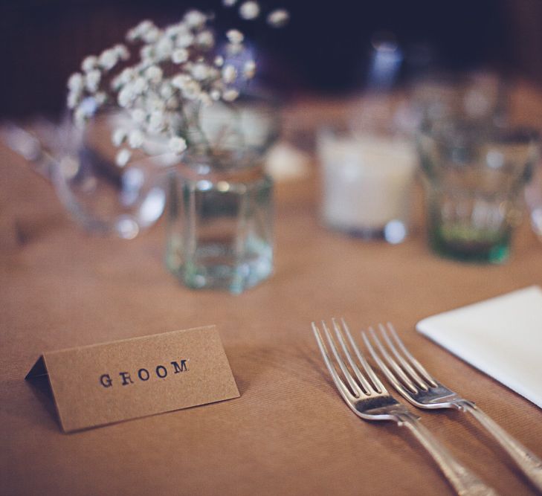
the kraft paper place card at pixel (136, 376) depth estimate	41.7 cm
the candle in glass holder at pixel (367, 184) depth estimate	58.9 cm
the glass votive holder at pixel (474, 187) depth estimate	58.3 cm
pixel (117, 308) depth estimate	49.2 cm
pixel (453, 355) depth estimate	46.2 cm
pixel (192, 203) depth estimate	50.7 cm
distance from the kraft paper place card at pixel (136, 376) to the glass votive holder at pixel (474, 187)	27.3 cm
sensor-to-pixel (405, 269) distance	56.0 cm
